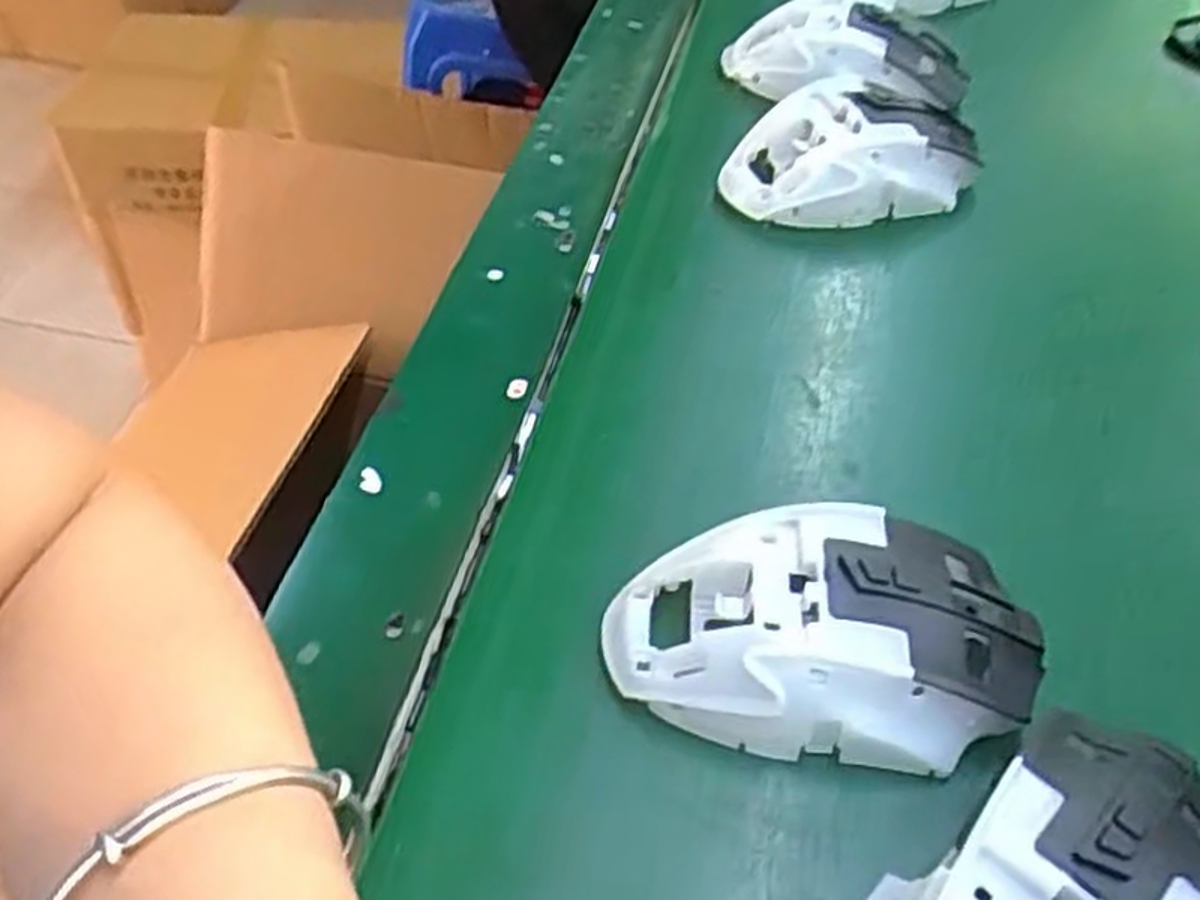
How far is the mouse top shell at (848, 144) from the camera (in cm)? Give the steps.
Edges: (723, 164), (982, 164)
Actual size ~ 11.0 cm
Apparent size = 982 - 723 = 259 px
Focal length ~ 1080 px
Depth = focal length * actual size / apparent size = 1080 * 11.0 / 259 = 45.9 cm
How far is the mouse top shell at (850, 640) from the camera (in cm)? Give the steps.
Edges: (605, 609), (1042, 659)
Actual size ~ 11.9 cm
Apparent size = sqrt((1042 - 605)**2 + (659 - 609)**2) = 440 px
Depth = focal length * actual size / apparent size = 1080 * 11.9 / 440 = 29.2 cm
